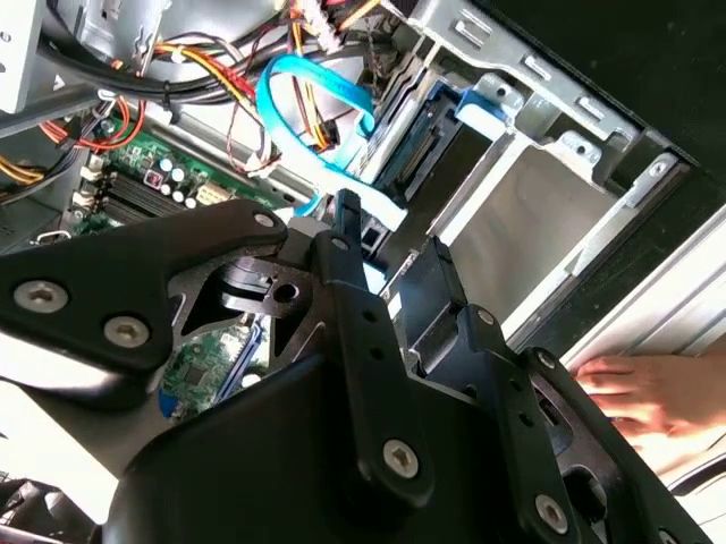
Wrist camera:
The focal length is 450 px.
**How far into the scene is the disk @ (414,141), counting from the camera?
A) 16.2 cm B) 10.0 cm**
A

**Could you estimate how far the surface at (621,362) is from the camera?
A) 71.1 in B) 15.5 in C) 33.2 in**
B

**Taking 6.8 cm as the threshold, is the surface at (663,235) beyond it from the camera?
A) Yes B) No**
A

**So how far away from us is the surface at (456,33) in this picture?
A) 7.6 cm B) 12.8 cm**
B

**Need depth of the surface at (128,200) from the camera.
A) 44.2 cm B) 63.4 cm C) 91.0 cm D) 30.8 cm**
D

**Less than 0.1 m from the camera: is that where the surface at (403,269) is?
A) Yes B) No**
B

